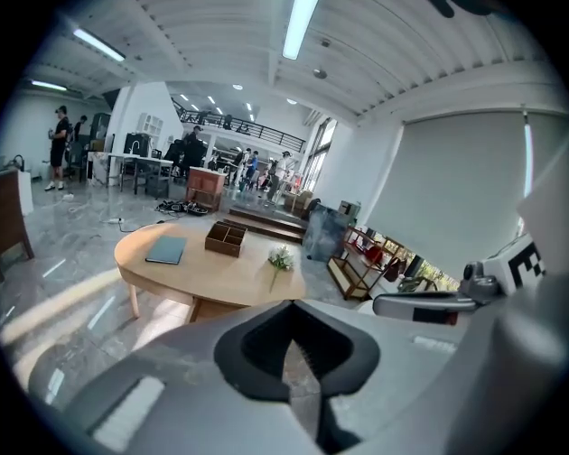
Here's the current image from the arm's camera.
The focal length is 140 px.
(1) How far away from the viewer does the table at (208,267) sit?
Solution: 55.3 centimetres.
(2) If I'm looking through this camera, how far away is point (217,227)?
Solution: 73.0 centimetres.
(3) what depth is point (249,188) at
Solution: 448.6 centimetres.
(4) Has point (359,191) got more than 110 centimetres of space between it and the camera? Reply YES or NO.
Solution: YES.
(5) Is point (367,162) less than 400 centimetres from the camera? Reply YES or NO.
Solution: YES.
